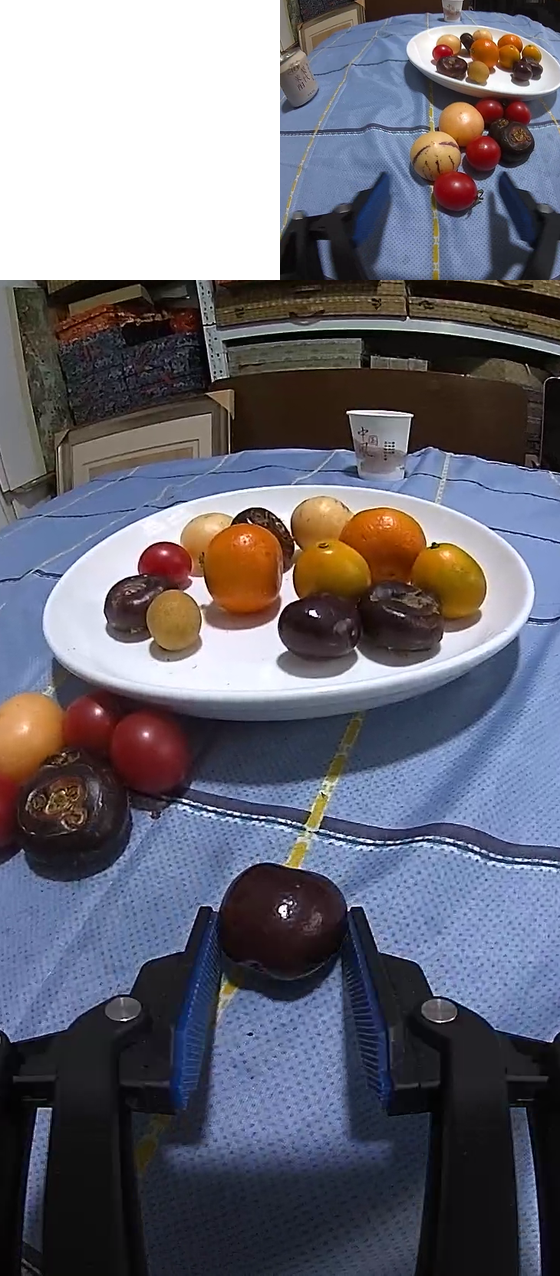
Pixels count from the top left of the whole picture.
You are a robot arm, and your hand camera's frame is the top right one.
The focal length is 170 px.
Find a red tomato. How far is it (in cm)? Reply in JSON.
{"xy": [455, 194], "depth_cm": 10.9}
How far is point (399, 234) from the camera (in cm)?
10.8
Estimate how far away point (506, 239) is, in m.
0.104
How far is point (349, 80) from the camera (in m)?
0.246
